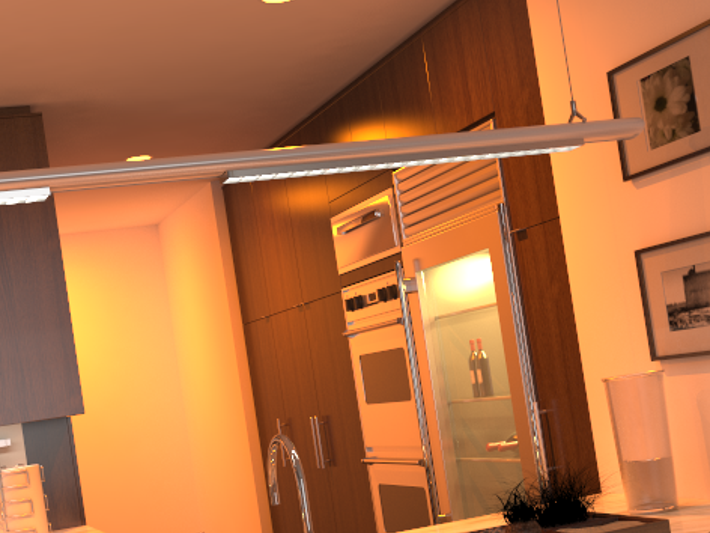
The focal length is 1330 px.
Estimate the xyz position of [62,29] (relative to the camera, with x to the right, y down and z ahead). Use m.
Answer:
(-0.93, -0.75, 4.30)

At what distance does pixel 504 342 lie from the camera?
14.6ft

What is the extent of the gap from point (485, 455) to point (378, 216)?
1.15m

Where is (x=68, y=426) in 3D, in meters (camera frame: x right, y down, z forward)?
(-1.19, 0.67, 5.51)

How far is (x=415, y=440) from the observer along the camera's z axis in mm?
5324

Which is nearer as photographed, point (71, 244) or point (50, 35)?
point (50, 35)

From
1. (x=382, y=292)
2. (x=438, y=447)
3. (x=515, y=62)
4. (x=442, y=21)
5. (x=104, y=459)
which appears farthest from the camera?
(x=104, y=459)

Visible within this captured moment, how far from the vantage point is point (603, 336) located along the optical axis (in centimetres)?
382

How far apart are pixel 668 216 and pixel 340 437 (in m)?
3.06

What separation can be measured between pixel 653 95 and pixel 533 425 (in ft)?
4.33

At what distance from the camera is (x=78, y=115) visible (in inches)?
218

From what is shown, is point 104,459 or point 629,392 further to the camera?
point 104,459

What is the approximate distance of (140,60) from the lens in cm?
483

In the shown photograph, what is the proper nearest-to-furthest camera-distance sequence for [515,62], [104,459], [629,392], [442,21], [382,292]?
[629,392] < [515,62] < [442,21] < [382,292] < [104,459]

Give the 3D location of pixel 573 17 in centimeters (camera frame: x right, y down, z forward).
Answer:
(61, -70, 379)

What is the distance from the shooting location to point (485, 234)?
450 cm

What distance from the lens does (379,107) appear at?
5326mm

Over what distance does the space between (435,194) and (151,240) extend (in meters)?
4.60

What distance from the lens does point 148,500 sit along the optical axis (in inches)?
352

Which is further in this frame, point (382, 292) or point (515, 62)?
point (382, 292)

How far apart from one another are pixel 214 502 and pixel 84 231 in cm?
202

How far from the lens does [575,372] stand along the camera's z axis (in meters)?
4.07

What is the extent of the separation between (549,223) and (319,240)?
221 cm
